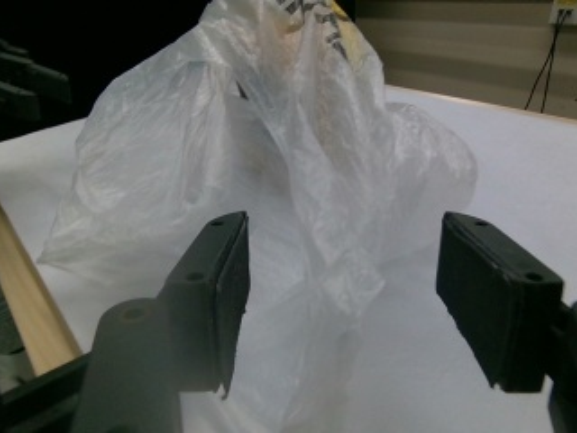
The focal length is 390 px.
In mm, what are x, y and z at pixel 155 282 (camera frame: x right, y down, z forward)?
(-88, 44, 268)

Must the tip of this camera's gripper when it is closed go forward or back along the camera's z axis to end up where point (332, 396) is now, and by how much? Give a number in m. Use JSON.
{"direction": "forward", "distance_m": 0.085}

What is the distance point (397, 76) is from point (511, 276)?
1870 mm

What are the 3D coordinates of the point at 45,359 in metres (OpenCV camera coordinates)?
(-0.149, 0.088, 0.248)

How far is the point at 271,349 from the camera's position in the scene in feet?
0.74

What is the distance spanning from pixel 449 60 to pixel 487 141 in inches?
53.69

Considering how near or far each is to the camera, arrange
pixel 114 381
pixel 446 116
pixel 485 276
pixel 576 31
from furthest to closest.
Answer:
pixel 576 31, pixel 446 116, pixel 485 276, pixel 114 381

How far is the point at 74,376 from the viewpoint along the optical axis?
6.5cm

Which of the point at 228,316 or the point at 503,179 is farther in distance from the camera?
the point at 503,179

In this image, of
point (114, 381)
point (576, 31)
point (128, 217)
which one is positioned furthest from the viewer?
point (576, 31)

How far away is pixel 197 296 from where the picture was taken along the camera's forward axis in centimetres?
7.2

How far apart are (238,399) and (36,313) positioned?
17.3cm

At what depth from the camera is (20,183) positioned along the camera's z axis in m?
0.46

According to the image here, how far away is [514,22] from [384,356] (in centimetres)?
156.0

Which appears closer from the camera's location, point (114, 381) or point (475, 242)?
point (114, 381)

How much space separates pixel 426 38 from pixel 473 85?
27.9 centimetres

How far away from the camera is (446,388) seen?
0.19 meters

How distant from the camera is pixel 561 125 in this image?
0.42 m

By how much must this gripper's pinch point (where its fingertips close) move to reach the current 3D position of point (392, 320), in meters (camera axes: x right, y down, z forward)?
(0.047, 0.056, 0.120)

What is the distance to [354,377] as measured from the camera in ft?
0.67

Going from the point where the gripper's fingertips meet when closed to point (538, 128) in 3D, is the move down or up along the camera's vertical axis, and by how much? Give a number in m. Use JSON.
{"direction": "up", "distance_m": 0.103}

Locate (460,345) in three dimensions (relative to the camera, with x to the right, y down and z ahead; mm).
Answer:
(95, 71, 211)

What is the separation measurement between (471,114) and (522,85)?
1200 mm

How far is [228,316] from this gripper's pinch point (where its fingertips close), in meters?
0.04

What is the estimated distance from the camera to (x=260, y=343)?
23.0 centimetres

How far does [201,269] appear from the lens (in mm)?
77
